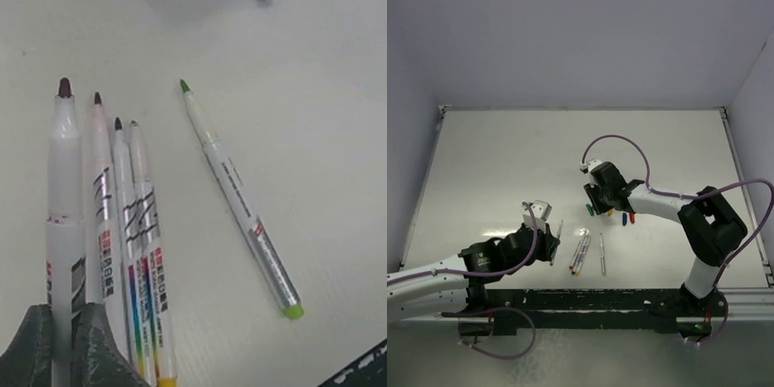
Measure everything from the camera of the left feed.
> Is the gap between the camera and the white pen at 62,204 smaller than 0.19 m?
Yes.
> Which is more close to camera, point 9,2 or point 95,363?
Point 95,363.
> Estimate how far from the lens point 320,198 is.
0.324 m.
> Distance of point 35,48 from the lens?
0.259 m.
> Please determine how far apart the white pen at 62,204 and point 95,363 are.
0.040 m.
> How far is point 35,48 away from point 0,268?
0.106 m.
